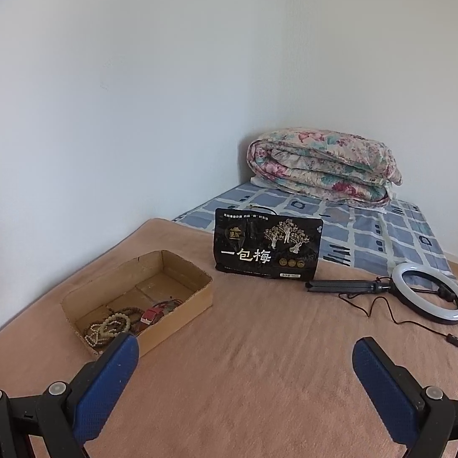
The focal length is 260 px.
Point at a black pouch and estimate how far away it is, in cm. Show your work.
Pixel: (268, 247)
Endpoints: (213, 239), (319, 253)
Size in pixels = √((319 − 213)² + (253 − 239)²) = 107 px
Actual size ≈ 23.7 cm
Distance from the camera = focal length × actual size / size in pixels = 260 × 23.7 / 107 = 57.6 cm
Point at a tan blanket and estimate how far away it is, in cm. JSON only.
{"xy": [261, 387], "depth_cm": 35.2}
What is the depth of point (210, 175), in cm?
104.4
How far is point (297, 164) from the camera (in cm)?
114.8
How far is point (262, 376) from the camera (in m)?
0.370
